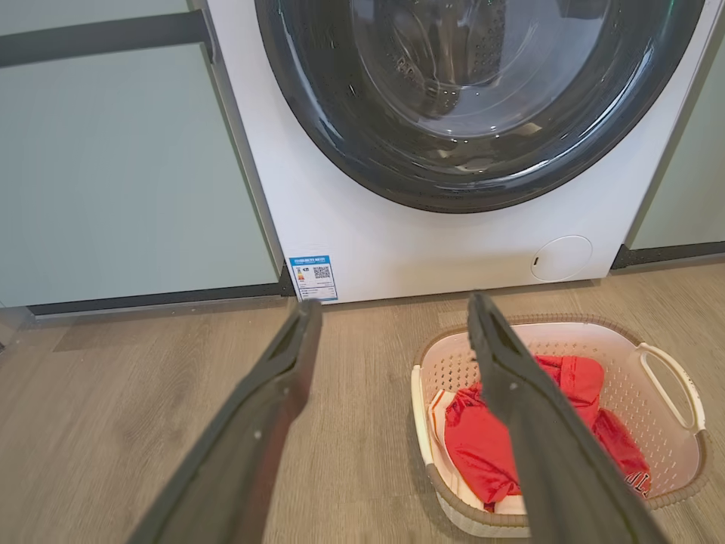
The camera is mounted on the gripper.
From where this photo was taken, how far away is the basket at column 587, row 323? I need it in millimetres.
Maybe 463 mm.
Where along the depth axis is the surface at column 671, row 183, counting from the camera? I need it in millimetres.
Roughly 559 mm from the viewpoint.
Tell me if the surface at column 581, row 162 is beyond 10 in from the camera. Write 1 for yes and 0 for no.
1
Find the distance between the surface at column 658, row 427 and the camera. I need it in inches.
About 15.4 in from the camera.
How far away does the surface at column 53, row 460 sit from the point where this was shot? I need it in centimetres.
Its depth is about 58.8 cm.
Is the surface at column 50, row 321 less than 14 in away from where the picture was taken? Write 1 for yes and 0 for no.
0
